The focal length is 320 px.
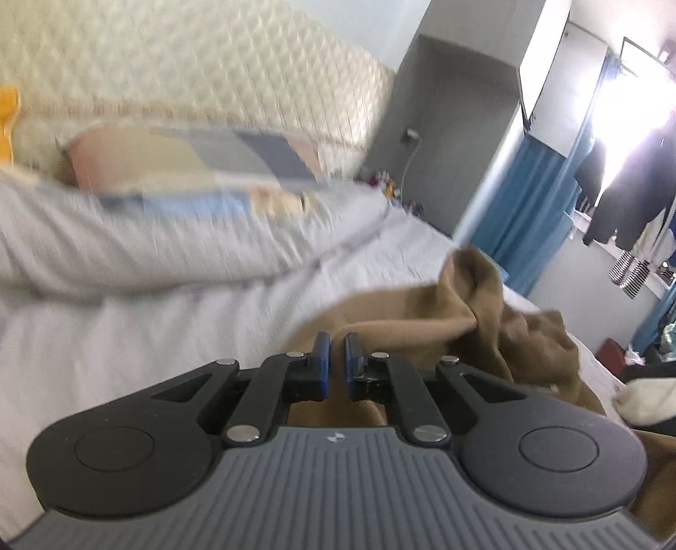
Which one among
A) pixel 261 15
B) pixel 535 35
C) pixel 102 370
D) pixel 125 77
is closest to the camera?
pixel 102 370

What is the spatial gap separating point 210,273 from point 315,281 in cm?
19.1

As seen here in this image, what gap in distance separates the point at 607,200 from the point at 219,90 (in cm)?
167.2

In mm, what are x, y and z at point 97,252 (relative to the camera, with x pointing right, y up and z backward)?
(-257, 15, -258)

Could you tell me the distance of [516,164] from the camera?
6.594ft

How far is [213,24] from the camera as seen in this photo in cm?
50.9

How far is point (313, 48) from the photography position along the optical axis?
798 mm

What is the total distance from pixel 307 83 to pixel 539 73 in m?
1.332

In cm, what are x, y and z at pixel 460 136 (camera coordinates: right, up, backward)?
(61.6, 68.2, -148.2)

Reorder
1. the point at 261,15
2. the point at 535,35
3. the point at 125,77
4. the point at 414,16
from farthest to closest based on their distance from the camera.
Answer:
the point at 414,16
the point at 535,35
the point at 261,15
the point at 125,77

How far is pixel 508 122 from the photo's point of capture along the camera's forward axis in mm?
1329

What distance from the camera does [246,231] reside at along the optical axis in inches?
16.88

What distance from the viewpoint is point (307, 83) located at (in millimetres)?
865

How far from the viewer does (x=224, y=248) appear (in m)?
0.389

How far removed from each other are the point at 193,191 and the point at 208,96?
14.50 inches

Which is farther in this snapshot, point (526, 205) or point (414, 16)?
point (526, 205)

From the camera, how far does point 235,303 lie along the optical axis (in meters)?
0.379

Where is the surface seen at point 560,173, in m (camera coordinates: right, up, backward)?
(1.567, 0.671, -1.821)

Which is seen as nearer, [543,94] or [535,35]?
[535,35]

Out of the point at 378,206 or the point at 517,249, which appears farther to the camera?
the point at 517,249

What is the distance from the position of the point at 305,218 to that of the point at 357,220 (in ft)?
0.551

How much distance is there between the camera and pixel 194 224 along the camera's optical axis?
369 millimetres

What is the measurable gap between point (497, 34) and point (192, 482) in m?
1.533
